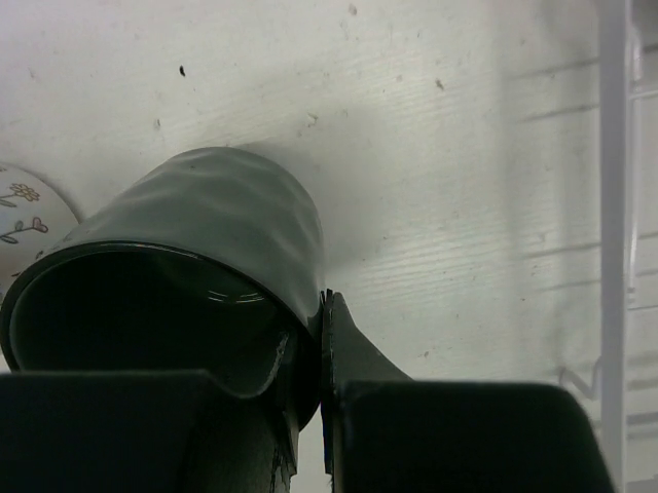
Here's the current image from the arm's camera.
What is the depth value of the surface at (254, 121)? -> 194 millimeters
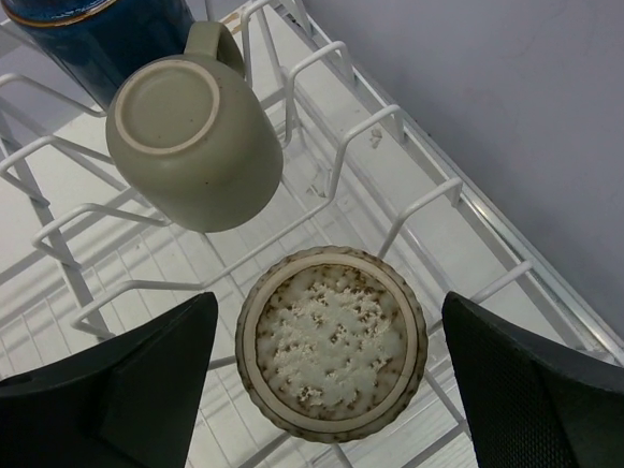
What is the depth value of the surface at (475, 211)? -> 413 millimeters
